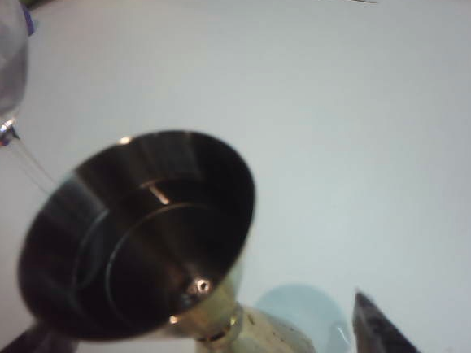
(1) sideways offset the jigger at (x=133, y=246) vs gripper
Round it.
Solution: About 2 centimetres left.
